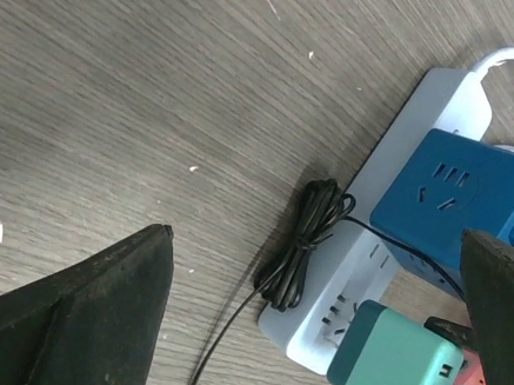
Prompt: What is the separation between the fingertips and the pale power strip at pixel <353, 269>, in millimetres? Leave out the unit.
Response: 101

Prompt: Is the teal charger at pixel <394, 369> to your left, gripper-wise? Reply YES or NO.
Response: NO

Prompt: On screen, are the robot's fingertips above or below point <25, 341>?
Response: above

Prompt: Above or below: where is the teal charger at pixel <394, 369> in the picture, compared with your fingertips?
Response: below

